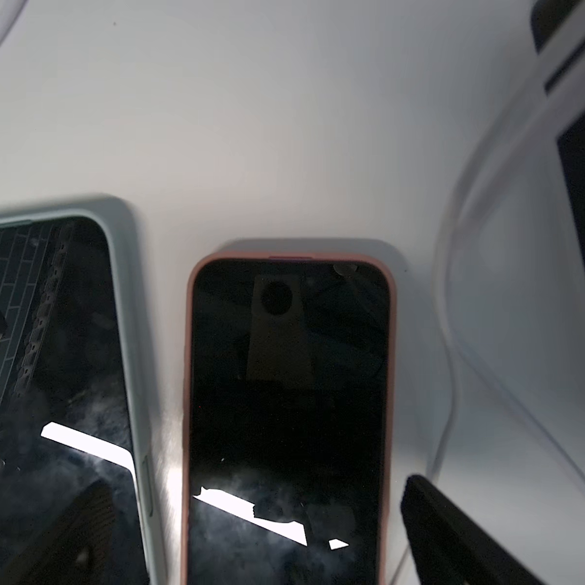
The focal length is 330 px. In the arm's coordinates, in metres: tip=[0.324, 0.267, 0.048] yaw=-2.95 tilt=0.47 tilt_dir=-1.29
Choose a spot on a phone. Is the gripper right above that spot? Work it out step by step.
Phone: pixel (291, 320)
Where the gripper would land: (251, 451)
Gap right in the picture ≈ 0.014 m
Gap up in the picture ≈ 0.044 m
Picture right, in the arm's axes = (cos(yaw), sin(yaw)) = (cos(-2.95), sin(-2.95)) = (-0.982, -0.190)
Picture up, in the arm's axes = (-sin(yaw), cos(yaw)) = (0.190, -0.982)
Move = gap right * picture right + gap up * picture up = 0.014 * (-0.982, -0.190) + 0.044 * (0.190, -0.982) = (-0.005, -0.046) m
Target = tip + move = (0.324, 0.267) + (-0.005, -0.046) = (0.319, 0.221) m
Length of the move = sqrt((-0.005)^2 + (-0.046)^2) = 0.046 m
Lined up (within 0.02 m)? 0.046 >= 0.02, so no
